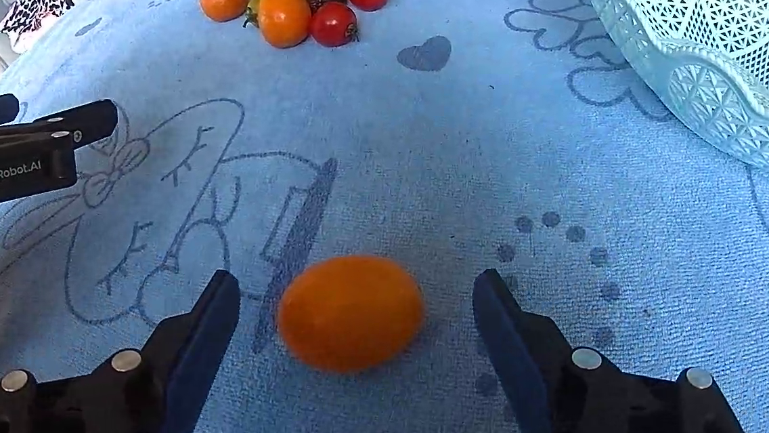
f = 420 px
At which pixel can you see the blue towel, and how far away, in metres?

(426,148), 0.184m

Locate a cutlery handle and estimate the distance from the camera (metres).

cutlery handle not visible

i need the depth for the loose orange fruit at (351,314)
I need it in metres.

around 0.112m

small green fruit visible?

no

